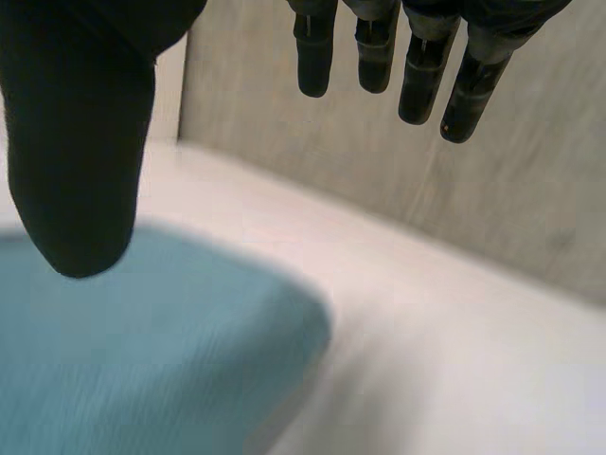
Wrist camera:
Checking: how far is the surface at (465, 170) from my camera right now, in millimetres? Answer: 563 millimetres from the camera.
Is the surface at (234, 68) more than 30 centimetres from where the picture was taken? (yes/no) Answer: Yes
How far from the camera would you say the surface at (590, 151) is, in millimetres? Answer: Around 476 millimetres.
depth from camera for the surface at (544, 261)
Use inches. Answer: Maybe 20.8 inches.
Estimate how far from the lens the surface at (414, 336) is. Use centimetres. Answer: That's 34.5 centimetres.
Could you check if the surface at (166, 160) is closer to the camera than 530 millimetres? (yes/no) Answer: No
